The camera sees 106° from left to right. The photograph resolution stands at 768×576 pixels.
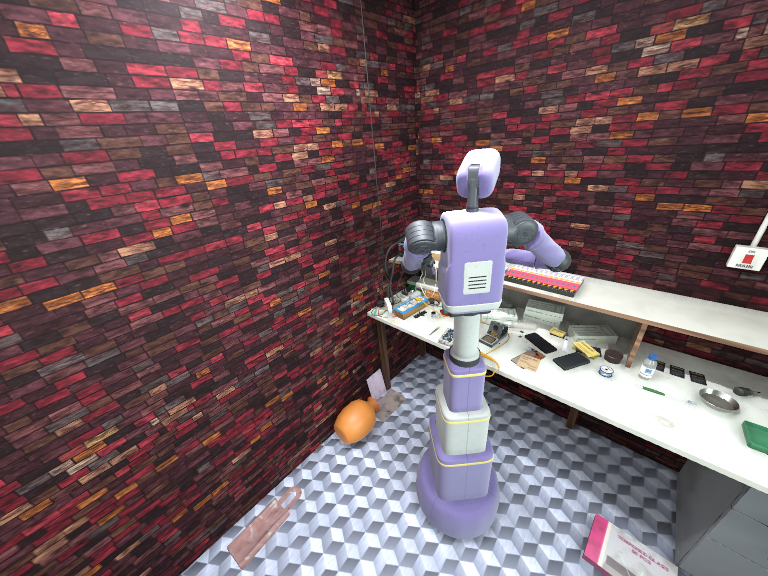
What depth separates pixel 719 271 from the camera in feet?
3.925

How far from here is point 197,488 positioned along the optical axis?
1.345 m

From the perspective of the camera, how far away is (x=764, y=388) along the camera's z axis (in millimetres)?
1176

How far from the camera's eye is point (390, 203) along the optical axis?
6.003 ft

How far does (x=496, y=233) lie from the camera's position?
0.851 m

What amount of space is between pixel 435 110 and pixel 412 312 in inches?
48.38

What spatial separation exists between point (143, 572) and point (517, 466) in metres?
1.905

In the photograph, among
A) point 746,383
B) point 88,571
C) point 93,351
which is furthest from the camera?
point 746,383

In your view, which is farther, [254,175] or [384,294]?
[384,294]

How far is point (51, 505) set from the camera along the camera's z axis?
966mm

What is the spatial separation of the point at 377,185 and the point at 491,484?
1713 millimetres

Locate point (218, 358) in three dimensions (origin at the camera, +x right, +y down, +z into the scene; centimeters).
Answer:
(-72.4, 30.8, 126.1)

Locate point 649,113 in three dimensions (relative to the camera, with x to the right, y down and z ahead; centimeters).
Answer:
(106.1, -69.8, 115.2)

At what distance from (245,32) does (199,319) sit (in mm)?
1077

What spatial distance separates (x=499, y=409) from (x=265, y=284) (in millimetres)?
1792

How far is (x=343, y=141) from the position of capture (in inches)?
57.13

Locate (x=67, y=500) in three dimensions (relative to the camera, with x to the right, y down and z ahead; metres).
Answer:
(-1.092, 0.733, 0.994)

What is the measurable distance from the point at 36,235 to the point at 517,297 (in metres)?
2.085

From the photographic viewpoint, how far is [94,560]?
3.621ft

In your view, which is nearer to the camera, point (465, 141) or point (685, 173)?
point (685, 173)

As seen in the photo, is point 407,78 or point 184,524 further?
point 407,78

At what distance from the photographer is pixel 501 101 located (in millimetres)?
1474

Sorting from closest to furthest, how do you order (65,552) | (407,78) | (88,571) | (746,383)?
(65,552)
(88,571)
(746,383)
(407,78)
